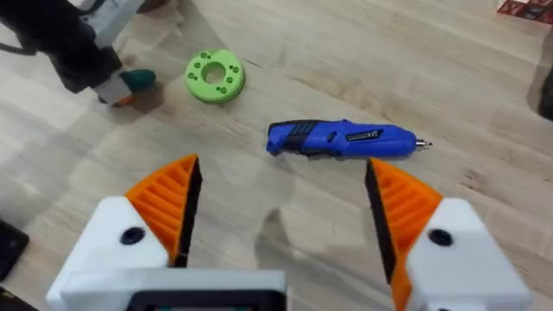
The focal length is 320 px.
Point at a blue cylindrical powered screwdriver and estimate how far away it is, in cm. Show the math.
Location: (342, 138)
Opposite edges: (268, 136), (424, 140)
Apparent size = sqrt((424 - 268)^2 + (140 - 136)^2) = 156 px
True size: about 21.8 cm
Distance from the camera = focal length * true size / apparent size = 320 * 21.8 / 156 = 44.7 cm
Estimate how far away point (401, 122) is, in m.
0.47
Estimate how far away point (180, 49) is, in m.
0.52
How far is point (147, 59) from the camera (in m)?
0.52
